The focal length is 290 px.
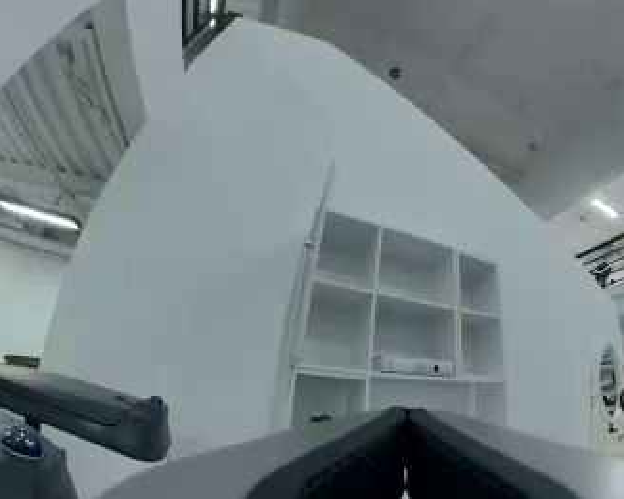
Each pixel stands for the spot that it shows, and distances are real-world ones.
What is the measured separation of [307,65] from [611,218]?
8202 mm

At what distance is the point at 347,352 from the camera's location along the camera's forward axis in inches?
48.41

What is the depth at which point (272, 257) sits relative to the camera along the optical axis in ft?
4.54

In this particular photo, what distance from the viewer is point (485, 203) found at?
1.85m

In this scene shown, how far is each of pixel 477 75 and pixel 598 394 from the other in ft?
16.69

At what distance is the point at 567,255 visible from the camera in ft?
6.17

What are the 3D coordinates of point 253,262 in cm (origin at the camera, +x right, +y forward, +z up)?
(-26.6, 135.9, -5.9)

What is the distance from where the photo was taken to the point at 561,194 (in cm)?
470.3

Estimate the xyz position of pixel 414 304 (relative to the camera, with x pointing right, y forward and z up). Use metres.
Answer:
(0.432, 1.171, -0.240)

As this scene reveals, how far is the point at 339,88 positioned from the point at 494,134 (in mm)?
4557

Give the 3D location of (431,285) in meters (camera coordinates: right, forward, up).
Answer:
(0.621, 1.421, -0.191)

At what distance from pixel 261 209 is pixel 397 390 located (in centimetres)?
109.1

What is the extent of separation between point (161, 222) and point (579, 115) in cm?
640.5

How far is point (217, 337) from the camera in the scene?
47.23 inches

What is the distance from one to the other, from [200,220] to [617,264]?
6.73 m

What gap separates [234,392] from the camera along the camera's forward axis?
1.12 m

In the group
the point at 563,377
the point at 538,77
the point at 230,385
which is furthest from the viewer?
the point at 538,77

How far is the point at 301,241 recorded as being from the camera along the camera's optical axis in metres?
1.44

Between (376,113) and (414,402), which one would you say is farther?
(376,113)

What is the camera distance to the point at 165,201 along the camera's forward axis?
4.579 ft

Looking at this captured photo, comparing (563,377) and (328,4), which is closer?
(563,377)

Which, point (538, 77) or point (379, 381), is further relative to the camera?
point (538, 77)

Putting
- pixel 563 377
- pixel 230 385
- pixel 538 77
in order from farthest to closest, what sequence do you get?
pixel 538 77 → pixel 563 377 → pixel 230 385
